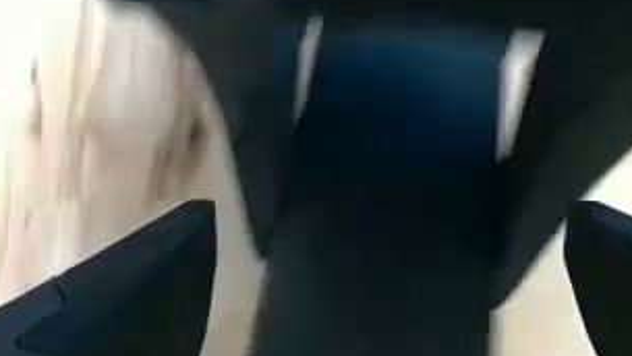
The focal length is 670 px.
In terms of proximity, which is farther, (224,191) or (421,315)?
(224,191)

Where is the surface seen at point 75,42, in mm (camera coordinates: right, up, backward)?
(-77, 43, -210)

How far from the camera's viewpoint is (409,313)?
16.1 centimetres

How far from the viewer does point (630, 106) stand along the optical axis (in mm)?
126

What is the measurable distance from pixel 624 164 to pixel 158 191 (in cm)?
16.4

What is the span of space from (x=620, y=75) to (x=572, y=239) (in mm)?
35

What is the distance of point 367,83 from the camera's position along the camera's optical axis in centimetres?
17.7

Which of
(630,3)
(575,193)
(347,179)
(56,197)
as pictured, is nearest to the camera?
(630,3)

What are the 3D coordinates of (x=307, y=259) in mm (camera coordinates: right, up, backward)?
(-2, -19, -164)

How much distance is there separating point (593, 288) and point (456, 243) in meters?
0.068

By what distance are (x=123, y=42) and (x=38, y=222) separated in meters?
0.064

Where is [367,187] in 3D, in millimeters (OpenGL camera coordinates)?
(13, -2, -169)

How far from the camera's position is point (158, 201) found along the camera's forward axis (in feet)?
0.650

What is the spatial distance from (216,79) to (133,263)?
2.62 inches

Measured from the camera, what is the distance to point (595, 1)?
0.068 m

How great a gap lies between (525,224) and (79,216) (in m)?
0.120

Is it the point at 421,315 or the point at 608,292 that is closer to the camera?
the point at 608,292

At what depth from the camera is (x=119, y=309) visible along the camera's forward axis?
0.078 metres

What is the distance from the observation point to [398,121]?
174mm

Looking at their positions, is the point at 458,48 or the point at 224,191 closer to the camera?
the point at 458,48

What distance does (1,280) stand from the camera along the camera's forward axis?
180 mm

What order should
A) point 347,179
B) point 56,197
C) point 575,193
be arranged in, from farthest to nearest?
point 56,197 → point 347,179 → point 575,193

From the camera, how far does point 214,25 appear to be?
5.23 inches
